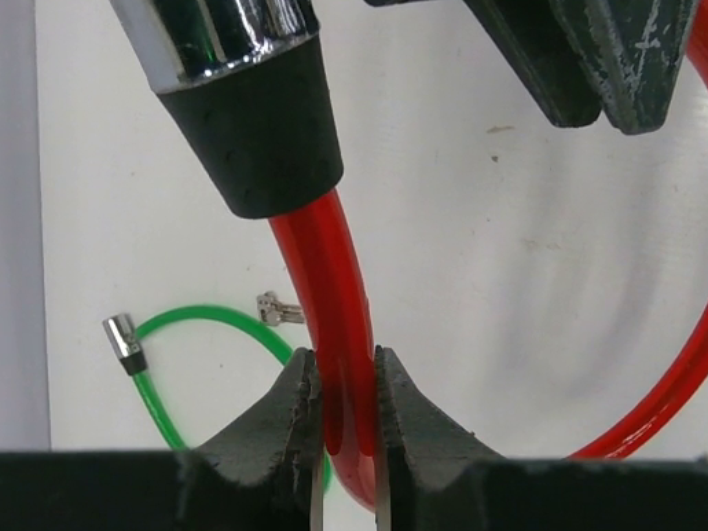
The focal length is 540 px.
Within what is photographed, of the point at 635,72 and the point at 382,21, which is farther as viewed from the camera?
the point at 382,21

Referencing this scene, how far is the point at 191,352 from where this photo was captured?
1.559ft

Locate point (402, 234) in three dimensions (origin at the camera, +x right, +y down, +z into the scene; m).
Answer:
(0.031, -0.020, 0.353)

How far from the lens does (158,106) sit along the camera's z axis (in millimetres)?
451

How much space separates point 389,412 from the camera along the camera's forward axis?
95 mm

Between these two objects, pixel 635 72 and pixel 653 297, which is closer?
pixel 635 72

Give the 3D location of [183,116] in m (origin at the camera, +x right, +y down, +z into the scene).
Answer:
(-0.026, -0.023, 0.083)

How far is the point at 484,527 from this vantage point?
0.03 meters

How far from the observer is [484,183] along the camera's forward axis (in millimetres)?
321

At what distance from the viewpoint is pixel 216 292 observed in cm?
44.8

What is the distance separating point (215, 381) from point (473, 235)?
0.870 ft

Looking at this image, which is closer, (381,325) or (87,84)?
(381,325)

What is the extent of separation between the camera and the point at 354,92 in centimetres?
35.7

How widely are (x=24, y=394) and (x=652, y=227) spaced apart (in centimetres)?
66.2

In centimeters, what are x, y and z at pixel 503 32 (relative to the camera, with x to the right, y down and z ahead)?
(3.2, -4.9, 11.5)

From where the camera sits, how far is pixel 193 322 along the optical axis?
468mm

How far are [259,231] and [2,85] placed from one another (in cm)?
33.2

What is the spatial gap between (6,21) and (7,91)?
6.4 centimetres

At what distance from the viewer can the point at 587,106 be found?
5.05 inches

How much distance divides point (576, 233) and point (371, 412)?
0.22 m

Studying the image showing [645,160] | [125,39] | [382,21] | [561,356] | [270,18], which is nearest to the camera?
[270,18]

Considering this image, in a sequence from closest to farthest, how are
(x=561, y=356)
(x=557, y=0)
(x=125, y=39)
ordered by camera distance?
(x=557, y=0) → (x=561, y=356) → (x=125, y=39)

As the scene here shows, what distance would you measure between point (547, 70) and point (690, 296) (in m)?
0.21
